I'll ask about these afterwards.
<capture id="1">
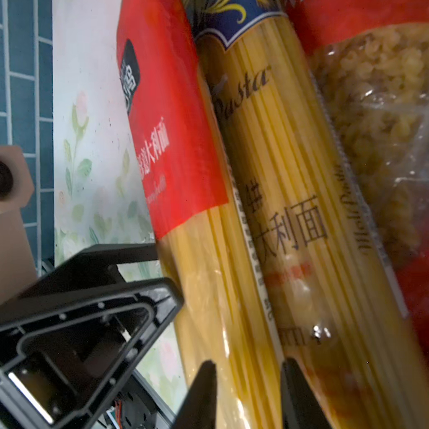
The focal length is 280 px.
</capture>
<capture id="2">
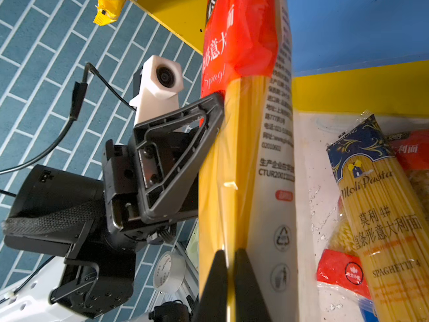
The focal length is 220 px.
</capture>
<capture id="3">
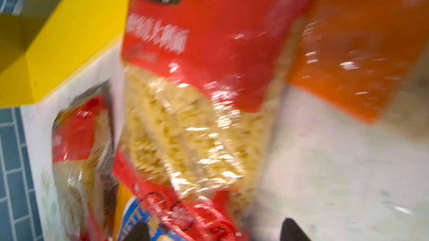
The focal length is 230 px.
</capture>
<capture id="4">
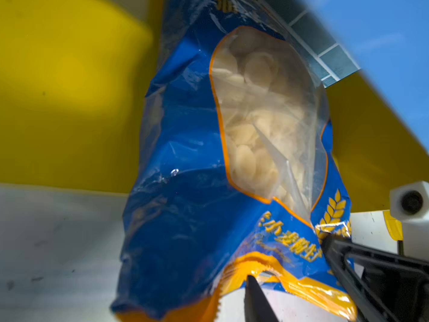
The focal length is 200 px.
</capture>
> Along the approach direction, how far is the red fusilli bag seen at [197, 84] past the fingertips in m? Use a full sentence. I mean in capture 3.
The along-axis distance from the fingertips to the red fusilli bag seen at [197, 84] works out to 0.078 metres.
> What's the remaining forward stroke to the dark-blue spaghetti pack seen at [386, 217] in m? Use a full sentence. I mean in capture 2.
The forward distance from the fingertips along the gripper's axis to the dark-blue spaghetti pack seen at [386, 217] is 0.117 metres.
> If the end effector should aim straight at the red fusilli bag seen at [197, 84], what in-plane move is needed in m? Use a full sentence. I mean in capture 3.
For a straight-on approach to the red fusilli bag seen at [197, 84], shift the end effector 0.007 metres left and 0.027 metres up.
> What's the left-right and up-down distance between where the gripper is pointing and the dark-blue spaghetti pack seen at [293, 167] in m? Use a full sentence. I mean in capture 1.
The end effector points straight at the dark-blue spaghetti pack seen at [293, 167] after shifting 0.019 metres right and 0.055 metres up.
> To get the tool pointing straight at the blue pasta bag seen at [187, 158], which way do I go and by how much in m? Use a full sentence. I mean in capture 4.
In the plane normal to the approach direction, the tool must move to align with the blue pasta bag seen at [187, 158] by 0.012 metres left and 0.052 metres up.
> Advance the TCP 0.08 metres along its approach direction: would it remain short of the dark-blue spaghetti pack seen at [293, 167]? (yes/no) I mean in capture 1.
No.
